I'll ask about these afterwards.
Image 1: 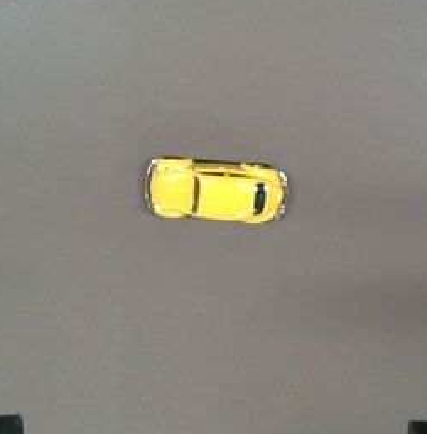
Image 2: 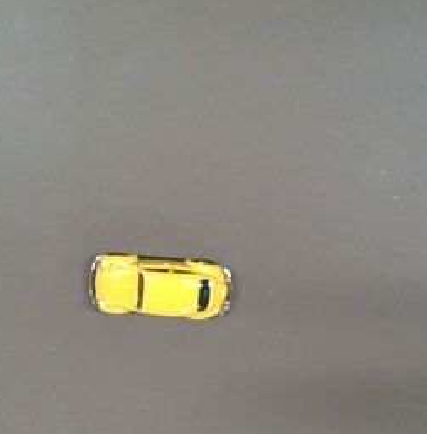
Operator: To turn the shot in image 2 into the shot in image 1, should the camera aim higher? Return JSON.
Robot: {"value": "no"}
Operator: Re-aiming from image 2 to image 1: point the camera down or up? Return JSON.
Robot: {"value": "down"}
